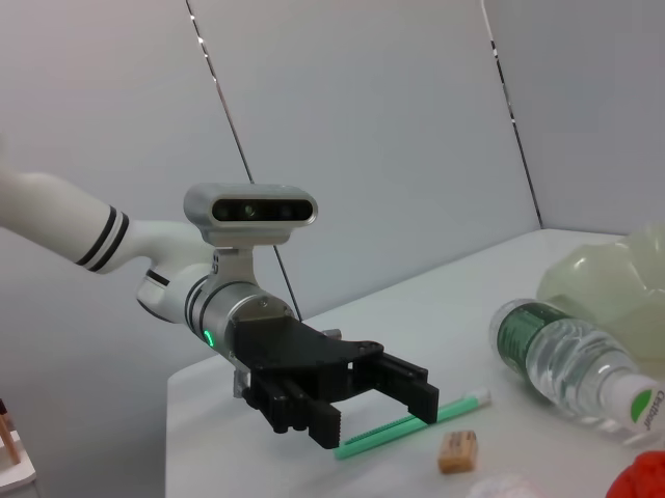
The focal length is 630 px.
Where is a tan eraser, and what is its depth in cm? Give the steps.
Location: (457, 451)
Edge pixels: (439, 454), (477, 450)
Apparent size = √((477 - 439)² + (454 - 450)²) = 38 px
Real size ≈ 2.5 cm
Depth = focal length · real size / apparent size = 630 · 2.5 / 38 = 41.4 cm
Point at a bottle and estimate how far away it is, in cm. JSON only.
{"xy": [572, 358], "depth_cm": 41.4}
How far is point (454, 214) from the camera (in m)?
0.950
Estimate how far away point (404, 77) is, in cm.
90.0
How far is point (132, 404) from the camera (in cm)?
85.4
